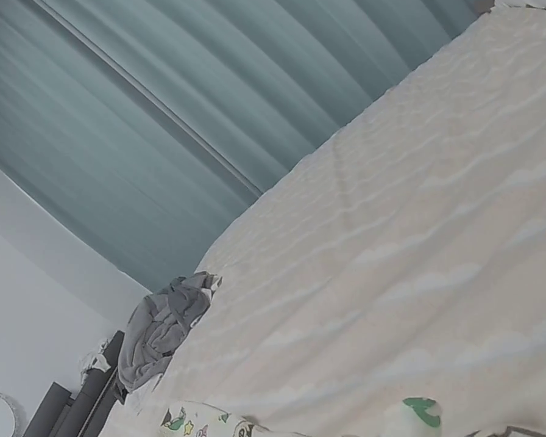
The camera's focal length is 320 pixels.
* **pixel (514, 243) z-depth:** 17.6 centimetres
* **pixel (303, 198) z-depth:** 79.4 centimetres
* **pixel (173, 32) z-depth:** 144.2 centimetres
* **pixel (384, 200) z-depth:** 39.9 centimetres
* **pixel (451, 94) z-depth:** 49.6 centimetres
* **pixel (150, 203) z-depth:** 209.5 centimetres
